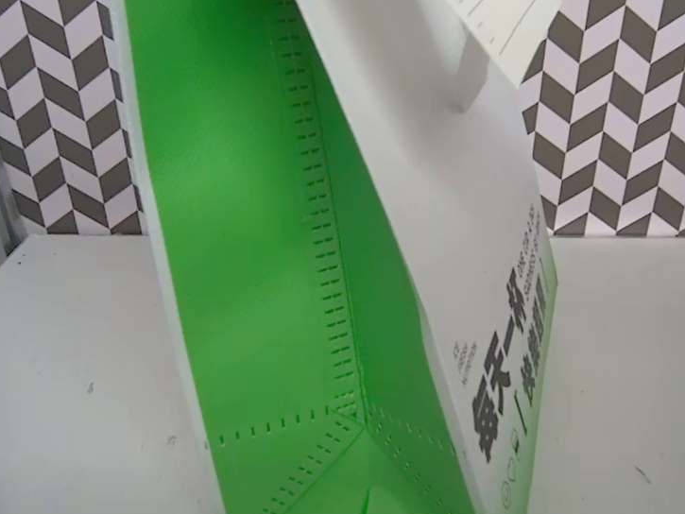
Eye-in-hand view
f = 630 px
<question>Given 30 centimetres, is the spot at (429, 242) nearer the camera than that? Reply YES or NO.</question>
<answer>YES</answer>
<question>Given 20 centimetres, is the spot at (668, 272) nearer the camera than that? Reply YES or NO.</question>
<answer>NO</answer>
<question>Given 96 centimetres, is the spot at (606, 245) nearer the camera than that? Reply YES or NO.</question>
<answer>YES</answer>
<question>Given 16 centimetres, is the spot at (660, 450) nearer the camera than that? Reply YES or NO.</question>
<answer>NO</answer>
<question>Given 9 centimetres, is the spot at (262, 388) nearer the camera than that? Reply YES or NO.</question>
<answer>NO</answer>
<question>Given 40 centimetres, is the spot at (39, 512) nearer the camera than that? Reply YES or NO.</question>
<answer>YES</answer>
